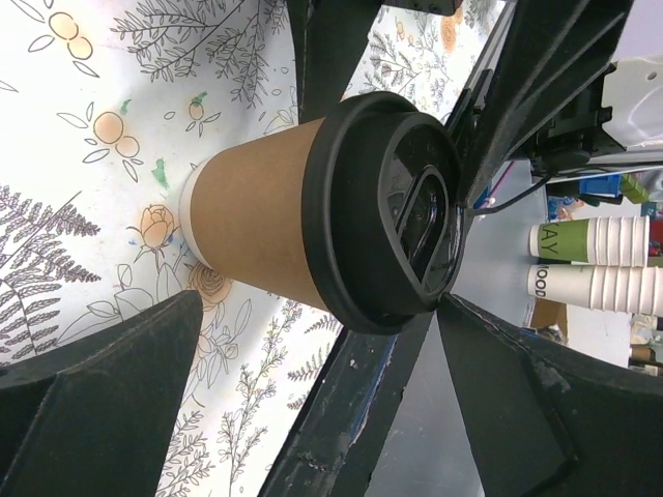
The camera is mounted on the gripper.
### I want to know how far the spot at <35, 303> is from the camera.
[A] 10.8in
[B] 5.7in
[B] 5.7in

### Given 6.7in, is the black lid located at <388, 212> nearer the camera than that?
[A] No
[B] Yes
[B] Yes

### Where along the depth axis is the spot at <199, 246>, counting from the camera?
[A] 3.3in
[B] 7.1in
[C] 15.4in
[B] 7.1in

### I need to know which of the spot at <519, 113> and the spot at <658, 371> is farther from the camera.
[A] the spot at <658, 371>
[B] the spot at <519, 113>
[A] the spot at <658, 371>

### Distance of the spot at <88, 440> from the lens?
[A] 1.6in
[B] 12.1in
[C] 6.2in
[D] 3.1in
[D] 3.1in

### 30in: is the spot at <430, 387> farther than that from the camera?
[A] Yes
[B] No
[B] No

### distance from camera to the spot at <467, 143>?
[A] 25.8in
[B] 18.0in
[B] 18.0in

